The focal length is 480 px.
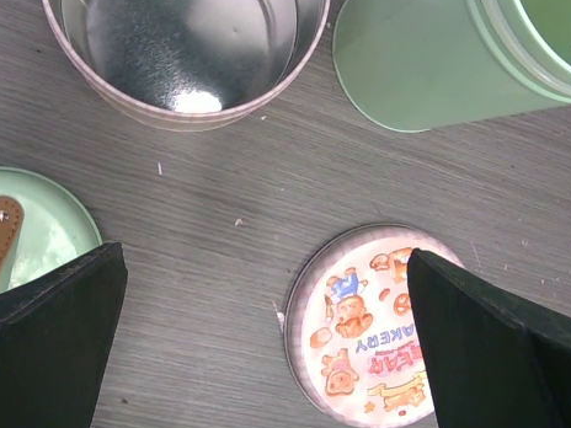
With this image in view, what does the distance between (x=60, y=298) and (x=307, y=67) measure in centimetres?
23.6

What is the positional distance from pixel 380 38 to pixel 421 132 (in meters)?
0.096

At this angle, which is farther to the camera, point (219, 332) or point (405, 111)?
point (219, 332)

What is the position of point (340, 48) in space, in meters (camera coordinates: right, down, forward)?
(0.033, -0.101, 0.297)

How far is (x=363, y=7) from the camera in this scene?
266mm

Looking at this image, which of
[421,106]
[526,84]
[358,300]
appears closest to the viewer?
[526,84]

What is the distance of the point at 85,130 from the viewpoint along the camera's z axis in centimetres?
27.2

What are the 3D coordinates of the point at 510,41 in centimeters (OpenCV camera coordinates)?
(8.0, -6.1, 17.3)

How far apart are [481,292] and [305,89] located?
219 millimetres

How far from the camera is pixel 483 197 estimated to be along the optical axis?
13.49 inches

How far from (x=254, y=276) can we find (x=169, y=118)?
0.382 feet

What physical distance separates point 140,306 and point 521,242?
265 mm

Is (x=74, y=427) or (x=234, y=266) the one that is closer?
(x=74, y=427)

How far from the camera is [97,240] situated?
0.894ft

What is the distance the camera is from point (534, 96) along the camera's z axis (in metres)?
0.192

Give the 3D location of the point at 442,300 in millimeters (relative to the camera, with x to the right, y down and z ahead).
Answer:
(39, 22, 123)

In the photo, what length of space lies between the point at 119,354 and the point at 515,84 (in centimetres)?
24.9

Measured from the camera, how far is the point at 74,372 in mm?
111

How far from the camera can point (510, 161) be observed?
346 mm

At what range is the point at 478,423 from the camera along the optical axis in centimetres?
10.3

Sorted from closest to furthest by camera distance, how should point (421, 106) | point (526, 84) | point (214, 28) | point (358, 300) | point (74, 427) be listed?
point (74, 427), point (526, 84), point (421, 106), point (214, 28), point (358, 300)

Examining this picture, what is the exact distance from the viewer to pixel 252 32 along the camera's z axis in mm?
292

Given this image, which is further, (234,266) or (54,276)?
(234,266)
